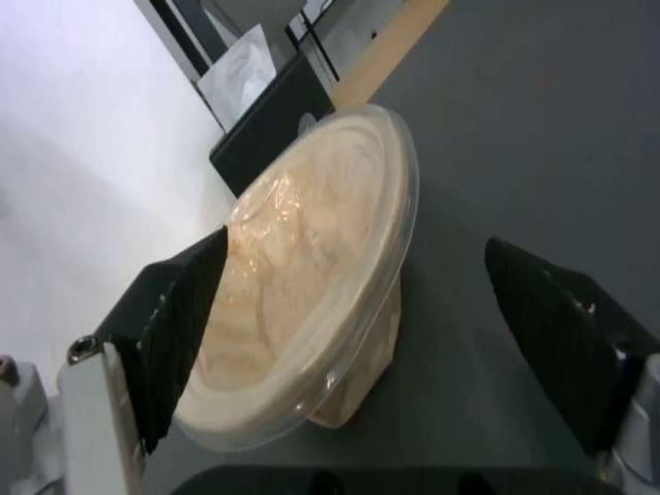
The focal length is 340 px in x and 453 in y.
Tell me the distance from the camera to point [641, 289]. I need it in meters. 0.115
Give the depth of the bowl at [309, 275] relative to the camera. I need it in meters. 0.210
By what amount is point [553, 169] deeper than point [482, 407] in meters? 0.041
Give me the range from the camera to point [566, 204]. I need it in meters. 0.153
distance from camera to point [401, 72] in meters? 0.421
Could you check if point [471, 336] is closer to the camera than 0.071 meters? No
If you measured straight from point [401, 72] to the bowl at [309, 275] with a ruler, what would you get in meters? 0.296
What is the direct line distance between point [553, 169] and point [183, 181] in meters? 0.605
